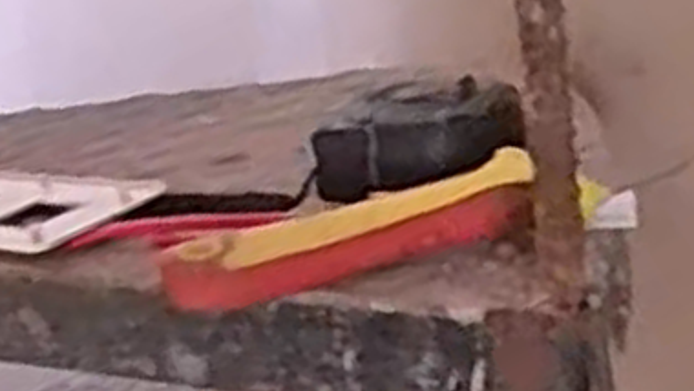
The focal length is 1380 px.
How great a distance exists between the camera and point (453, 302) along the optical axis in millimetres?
393

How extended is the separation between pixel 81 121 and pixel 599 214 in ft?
0.996

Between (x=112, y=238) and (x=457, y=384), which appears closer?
(x=457, y=384)

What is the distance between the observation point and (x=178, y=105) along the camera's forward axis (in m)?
0.656

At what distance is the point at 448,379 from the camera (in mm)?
394

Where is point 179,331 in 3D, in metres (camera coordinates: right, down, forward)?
(-0.051, 0.041, 0.421)

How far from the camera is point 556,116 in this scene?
1.181ft

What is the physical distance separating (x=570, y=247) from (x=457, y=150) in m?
0.078

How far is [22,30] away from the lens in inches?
52.12

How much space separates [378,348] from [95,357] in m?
0.099

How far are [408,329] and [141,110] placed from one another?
29.2cm

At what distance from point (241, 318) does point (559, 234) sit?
0.098 metres

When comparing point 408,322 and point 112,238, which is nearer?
point 408,322

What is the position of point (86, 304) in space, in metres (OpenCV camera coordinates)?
(-0.082, 0.035, 0.435)

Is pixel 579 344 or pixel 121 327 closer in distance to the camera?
pixel 579 344

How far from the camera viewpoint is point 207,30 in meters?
1.335

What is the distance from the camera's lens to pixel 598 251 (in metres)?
0.422

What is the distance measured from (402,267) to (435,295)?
0.014 metres

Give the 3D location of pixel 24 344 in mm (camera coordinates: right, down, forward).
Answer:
(-106, 49, 449)

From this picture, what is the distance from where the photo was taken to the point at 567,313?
1.233 ft

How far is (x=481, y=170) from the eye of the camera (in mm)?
425
